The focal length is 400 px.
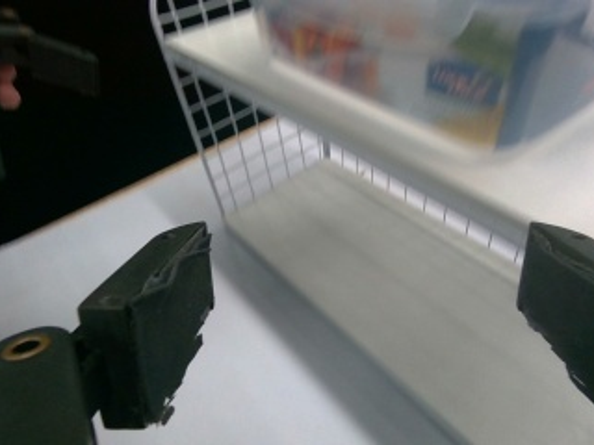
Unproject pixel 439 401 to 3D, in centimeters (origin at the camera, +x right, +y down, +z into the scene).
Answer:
(9.9, 12.4, 27.1)

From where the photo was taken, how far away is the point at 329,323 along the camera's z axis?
1.121ft

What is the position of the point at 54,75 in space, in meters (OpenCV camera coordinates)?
(-0.149, -0.091, 0.261)

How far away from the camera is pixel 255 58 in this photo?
27.0 cm

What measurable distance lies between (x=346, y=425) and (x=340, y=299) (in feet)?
0.33

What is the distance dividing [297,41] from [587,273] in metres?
0.19

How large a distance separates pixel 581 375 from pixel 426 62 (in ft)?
0.40

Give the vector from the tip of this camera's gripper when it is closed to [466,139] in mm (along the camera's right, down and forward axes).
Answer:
(49, -39, 44)

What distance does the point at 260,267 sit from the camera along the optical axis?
409 mm

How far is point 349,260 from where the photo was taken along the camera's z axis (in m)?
0.38

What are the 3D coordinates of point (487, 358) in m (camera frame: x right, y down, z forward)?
(0.141, 0.101, 0.286)

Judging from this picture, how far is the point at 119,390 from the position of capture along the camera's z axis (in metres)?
0.07

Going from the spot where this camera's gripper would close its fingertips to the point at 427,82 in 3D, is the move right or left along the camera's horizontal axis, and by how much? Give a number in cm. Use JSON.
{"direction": "right", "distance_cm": 3.3}

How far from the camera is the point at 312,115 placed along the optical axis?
207 mm

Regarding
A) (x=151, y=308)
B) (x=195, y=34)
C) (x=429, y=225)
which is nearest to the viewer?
(x=151, y=308)

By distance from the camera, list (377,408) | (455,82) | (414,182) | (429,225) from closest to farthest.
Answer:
(455,82)
(414,182)
(377,408)
(429,225)

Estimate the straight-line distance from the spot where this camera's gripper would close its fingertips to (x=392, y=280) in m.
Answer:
0.25

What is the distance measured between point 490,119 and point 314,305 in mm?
241

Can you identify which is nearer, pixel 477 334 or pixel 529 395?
pixel 529 395

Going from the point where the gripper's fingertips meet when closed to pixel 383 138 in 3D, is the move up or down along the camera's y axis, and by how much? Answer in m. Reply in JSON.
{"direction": "up", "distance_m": 0.045}

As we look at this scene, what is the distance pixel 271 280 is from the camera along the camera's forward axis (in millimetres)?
395

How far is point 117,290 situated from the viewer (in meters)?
0.07

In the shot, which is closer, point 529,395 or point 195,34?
point 529,395

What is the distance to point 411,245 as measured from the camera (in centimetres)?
37.8

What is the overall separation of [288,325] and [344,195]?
163mm

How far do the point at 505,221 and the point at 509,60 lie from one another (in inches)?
2.13

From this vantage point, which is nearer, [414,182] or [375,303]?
[414,182]
